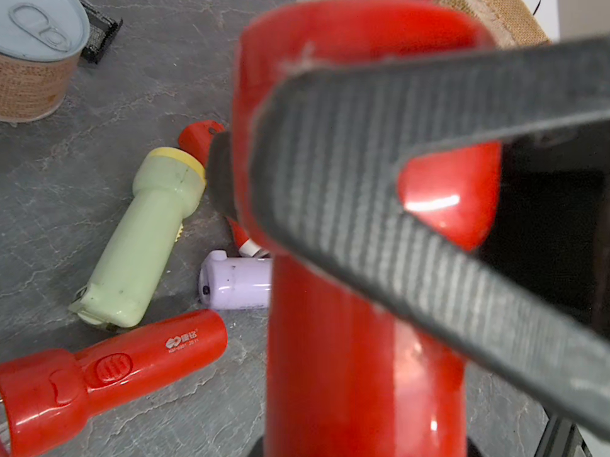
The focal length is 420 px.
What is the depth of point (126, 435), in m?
0.253
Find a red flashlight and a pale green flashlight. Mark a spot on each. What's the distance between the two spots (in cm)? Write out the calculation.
Red flashlight: at (53, 389), depth ≈ 20.3 cm
Pale green flashlight: at (170, 179), depth ≈ 29.7 cm
Gap across the image ≈ 10.2 cm
Depth gap = 29.7 - 20.3 = 9.4 cm
Total distance = √(gap across the image² + depth gap²) = √(10.2² + 9.4²) = 13.9 cm
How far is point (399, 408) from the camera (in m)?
0.060
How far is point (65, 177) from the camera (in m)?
0.290
